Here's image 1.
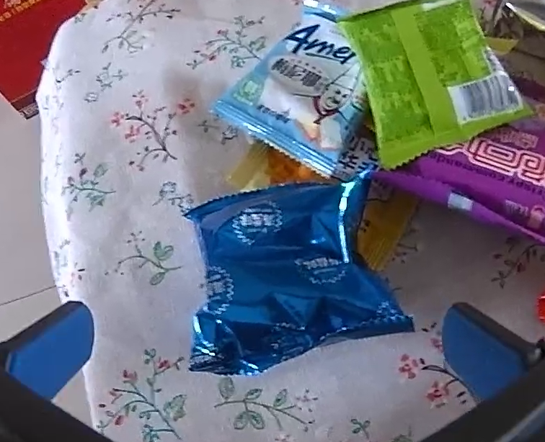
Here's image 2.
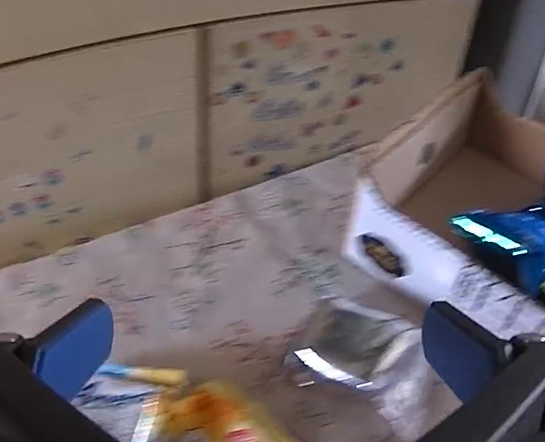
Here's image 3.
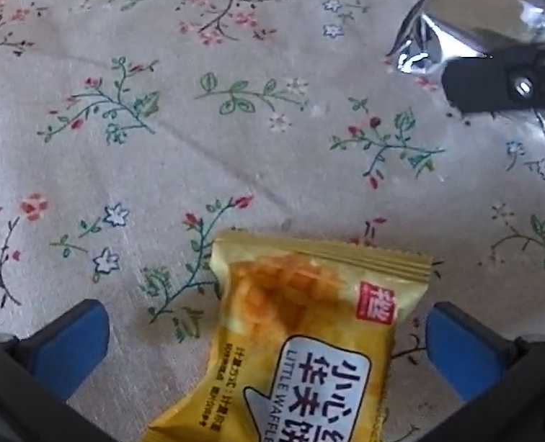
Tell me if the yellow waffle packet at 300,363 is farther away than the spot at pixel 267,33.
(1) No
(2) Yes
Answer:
1
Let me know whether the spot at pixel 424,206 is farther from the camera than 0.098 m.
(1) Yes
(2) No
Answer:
1
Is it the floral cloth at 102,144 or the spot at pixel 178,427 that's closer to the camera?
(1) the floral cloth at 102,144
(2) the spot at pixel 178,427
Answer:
2
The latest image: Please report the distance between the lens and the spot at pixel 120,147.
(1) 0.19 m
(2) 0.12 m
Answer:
1
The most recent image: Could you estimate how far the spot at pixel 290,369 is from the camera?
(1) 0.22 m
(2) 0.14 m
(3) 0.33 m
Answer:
2
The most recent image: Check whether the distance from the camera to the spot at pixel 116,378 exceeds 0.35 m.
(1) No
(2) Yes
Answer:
1
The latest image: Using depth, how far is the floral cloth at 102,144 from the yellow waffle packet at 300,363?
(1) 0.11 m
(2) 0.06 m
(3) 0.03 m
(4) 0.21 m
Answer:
1
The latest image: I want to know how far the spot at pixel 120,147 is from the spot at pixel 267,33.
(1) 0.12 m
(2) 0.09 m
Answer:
2
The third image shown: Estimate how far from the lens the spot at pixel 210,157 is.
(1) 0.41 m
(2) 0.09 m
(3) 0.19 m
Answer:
3
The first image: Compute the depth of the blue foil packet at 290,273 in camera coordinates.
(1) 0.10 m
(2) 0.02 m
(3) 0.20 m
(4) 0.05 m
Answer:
3
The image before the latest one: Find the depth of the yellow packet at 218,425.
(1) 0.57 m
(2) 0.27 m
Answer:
2
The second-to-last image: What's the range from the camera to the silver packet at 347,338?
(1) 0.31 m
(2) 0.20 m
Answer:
1
